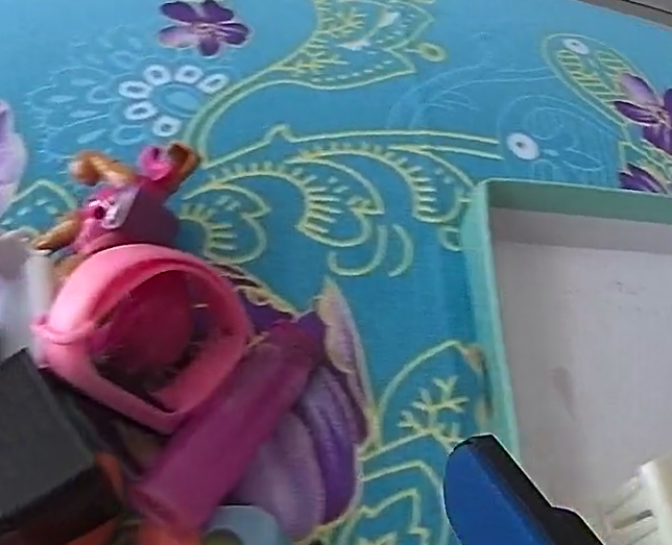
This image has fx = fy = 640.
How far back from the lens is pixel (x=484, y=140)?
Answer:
273 mm
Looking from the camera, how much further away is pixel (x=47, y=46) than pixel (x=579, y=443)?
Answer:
68 mm
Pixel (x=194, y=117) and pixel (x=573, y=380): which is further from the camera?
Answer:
pixel (x=194, y=117)
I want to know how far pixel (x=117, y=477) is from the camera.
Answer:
136 mm
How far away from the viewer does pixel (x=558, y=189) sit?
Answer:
226 mm
